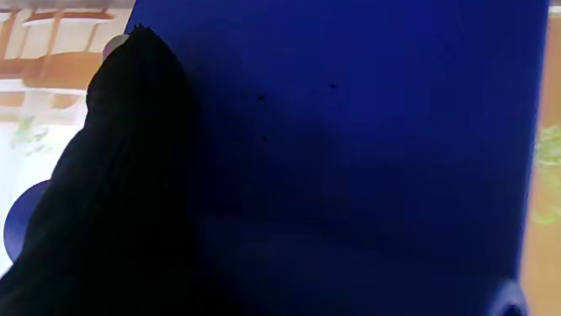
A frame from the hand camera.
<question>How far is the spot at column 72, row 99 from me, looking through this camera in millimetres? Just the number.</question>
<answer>561</answer>
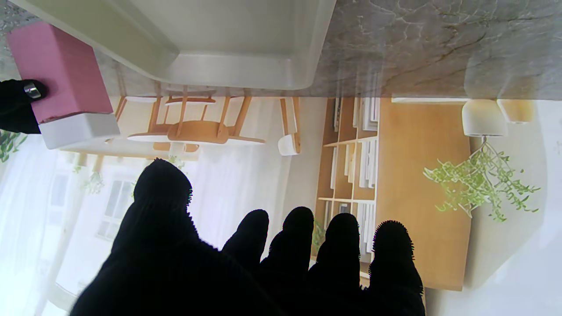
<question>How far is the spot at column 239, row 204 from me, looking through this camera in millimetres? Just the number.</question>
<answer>522</answer>
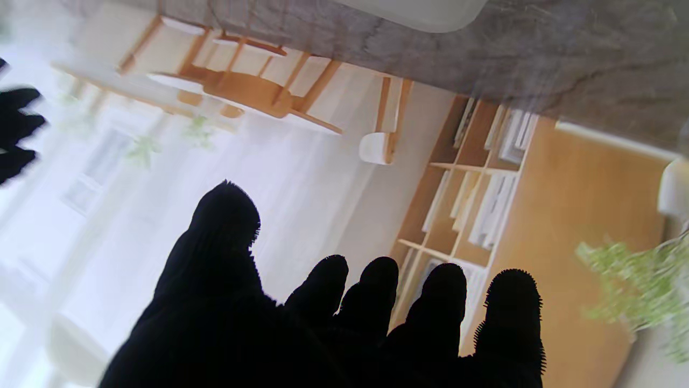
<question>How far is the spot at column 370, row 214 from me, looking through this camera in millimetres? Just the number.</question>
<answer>387</answer>
